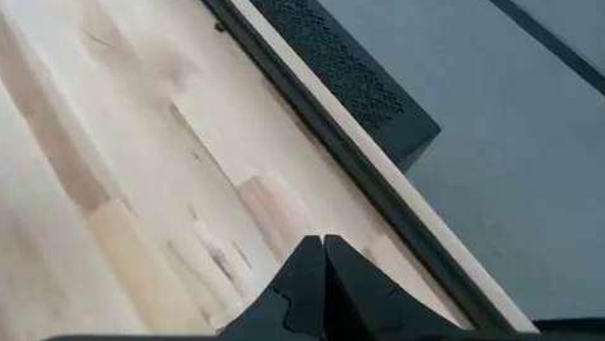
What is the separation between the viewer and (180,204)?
0.372 meters

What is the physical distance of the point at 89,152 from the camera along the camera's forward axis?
0.383 m

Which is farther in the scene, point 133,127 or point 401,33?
point 401,33

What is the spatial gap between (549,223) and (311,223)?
1.252 m

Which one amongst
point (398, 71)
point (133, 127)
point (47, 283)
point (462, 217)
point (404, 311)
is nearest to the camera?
point (404, 311)

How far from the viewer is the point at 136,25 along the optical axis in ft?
1.474

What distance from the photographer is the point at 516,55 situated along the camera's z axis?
1621 millimetres

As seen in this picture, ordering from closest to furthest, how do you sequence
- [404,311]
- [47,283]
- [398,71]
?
[404,311], [47,283], [398,71]

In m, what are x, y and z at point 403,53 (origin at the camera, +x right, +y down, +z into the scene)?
(0.376, -0.440, 1.571)

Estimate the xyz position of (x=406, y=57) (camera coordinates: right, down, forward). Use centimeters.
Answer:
(38.9, -42.4, 156.6)

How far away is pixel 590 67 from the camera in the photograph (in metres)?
1.633

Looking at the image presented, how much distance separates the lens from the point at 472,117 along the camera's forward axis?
1484 millimetres

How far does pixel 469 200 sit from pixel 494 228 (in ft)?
0.373

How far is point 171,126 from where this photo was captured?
1.324 feet

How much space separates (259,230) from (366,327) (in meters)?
0.313

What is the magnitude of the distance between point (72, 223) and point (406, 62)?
1.415m

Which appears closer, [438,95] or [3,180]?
[3,180]

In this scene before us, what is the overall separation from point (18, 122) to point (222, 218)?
22.8cm

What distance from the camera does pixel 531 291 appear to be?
1250 millimetres

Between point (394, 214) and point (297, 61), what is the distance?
0.623 feet

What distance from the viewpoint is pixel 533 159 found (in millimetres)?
1438

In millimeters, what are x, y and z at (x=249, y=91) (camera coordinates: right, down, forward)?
(-56, -83, 429)

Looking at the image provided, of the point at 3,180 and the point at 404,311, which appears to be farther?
the point at 3,180
